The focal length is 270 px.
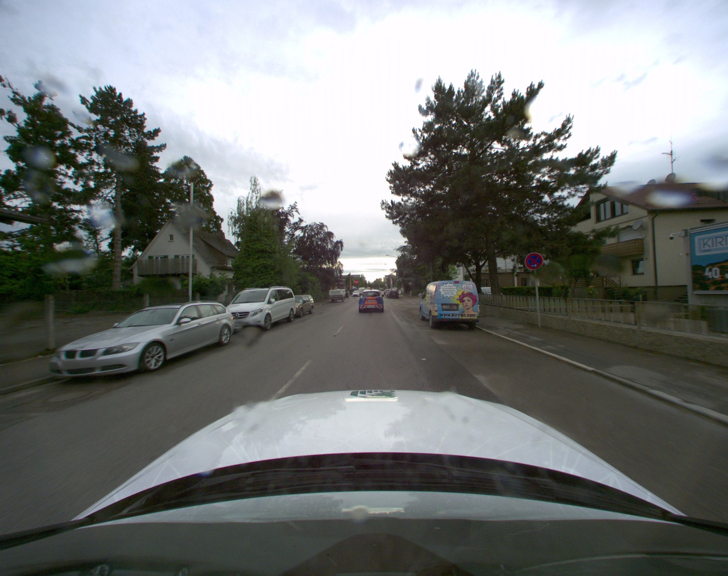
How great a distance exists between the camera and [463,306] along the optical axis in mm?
10078

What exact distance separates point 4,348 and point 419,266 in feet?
145

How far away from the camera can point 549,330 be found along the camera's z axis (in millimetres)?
8554

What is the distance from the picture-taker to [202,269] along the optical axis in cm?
2946

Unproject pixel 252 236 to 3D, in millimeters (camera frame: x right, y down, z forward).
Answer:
(-9123, -3827, 21380)

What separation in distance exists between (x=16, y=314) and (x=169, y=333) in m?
30.2

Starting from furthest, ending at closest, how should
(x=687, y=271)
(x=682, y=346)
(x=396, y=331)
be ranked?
(x=687, y=271) → (x=396, y=331) → (x=682, y=346)

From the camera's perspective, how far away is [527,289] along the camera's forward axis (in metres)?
27.3

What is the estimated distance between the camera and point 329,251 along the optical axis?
150 ft

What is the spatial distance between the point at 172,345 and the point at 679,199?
108ft

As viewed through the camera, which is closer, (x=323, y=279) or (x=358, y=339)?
(x=358, y=339)

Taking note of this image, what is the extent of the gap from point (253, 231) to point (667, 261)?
3130cm

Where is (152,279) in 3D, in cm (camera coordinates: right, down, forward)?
(-2356, -77, 2959)

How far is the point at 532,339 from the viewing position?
24.7 feet

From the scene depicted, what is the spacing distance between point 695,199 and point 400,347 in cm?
2865

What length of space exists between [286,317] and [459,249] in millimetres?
11962

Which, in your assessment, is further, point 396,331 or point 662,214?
point 662,214

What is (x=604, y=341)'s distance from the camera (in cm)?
675

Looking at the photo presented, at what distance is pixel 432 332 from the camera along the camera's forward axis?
368 inches

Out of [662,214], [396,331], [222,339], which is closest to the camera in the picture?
[222,339]

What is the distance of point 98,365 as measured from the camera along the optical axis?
5263 mm

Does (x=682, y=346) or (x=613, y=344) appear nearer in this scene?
(x=682, y=346)

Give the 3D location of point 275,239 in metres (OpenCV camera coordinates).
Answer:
(-7.91, -3.94, 23.13)
